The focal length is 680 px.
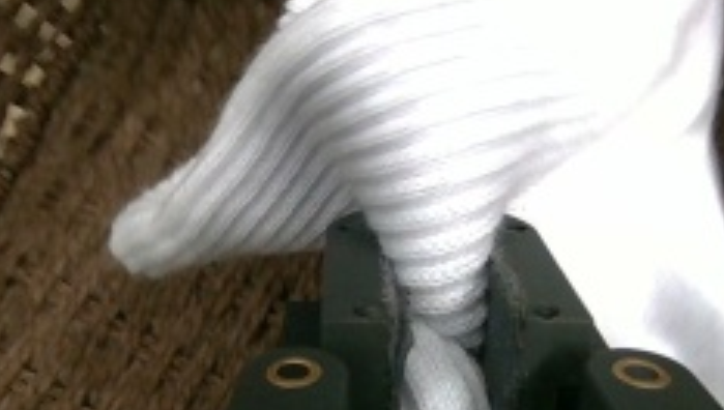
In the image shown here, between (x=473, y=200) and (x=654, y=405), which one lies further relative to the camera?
(x=473, y=200)

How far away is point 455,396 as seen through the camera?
87 mm

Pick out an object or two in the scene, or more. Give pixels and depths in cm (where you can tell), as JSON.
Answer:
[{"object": "basket floor", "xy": [20, 349], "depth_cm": 19.5}, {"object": "white ribbed sock", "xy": [486, 144]}]

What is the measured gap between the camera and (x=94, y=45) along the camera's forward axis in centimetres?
21.5

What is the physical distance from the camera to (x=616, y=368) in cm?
7.0

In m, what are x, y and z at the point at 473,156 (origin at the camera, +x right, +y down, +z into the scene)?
(0.015, -0.006, 0.088)

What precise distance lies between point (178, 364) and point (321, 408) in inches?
5.24

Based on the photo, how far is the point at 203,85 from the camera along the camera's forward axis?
205mm

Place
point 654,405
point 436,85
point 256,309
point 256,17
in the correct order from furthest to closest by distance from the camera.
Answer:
point 256,17, point 256,309, point 436,85, point 654,405

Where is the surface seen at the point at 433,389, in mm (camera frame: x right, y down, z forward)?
(9, 24, 87)

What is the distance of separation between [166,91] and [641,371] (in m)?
0.171

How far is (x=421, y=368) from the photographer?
8.9cm

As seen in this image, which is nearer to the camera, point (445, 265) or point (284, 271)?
point (445, 265)

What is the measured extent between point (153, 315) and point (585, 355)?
14.3 cm

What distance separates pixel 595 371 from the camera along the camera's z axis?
6.9cm

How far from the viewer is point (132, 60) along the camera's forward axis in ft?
0.692

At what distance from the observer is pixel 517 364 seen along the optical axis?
0.077 m

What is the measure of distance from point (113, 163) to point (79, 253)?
0.029 metres
